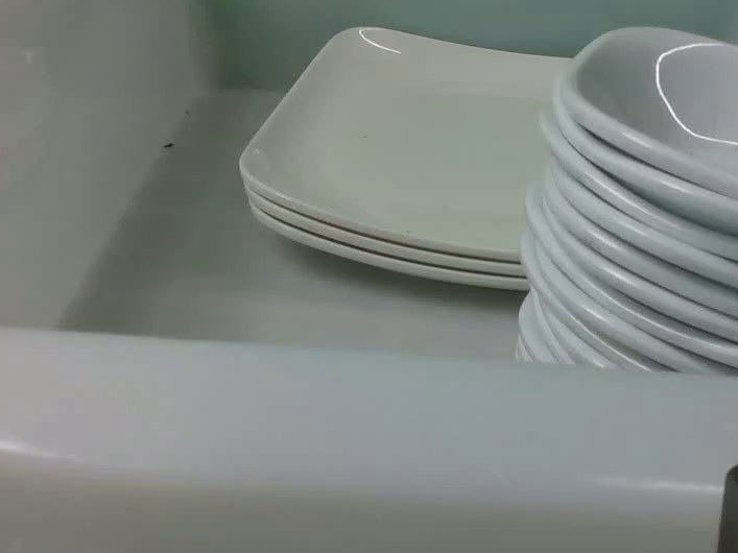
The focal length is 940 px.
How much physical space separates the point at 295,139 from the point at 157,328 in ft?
0.452

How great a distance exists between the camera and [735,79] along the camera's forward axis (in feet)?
0.913

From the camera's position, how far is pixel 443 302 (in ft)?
1.380

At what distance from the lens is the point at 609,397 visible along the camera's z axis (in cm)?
14.0

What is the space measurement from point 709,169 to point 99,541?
0.454 feet

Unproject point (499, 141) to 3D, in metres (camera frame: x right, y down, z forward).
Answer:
(0.071, -0.074, 0.509)

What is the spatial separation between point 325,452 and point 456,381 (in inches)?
0.94

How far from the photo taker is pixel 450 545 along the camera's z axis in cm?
13.1

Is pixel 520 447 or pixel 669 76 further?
pixel 669 76

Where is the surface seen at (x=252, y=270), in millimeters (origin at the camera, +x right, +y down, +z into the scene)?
(-53, -3, 438)

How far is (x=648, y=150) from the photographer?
0.671 feet

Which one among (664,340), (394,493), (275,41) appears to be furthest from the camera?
(275,41)

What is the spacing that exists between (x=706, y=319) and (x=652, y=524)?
0.308 ft

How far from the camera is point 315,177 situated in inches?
18.12

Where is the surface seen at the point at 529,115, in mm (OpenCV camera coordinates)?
(93, -93, 539)

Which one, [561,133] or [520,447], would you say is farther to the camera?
[561,133]

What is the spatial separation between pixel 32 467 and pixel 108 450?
0.010 metres

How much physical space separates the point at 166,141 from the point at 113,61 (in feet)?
0.268

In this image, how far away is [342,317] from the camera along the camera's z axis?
1.337ft

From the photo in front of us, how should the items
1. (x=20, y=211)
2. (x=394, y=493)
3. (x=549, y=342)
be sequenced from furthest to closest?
1. (x=20, y=211)
2. (x=549, y=342)
3. (x=394, y=493)

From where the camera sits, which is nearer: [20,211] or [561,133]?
[561,133]

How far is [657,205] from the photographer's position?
0.683ft

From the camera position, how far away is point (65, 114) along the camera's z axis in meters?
0.416
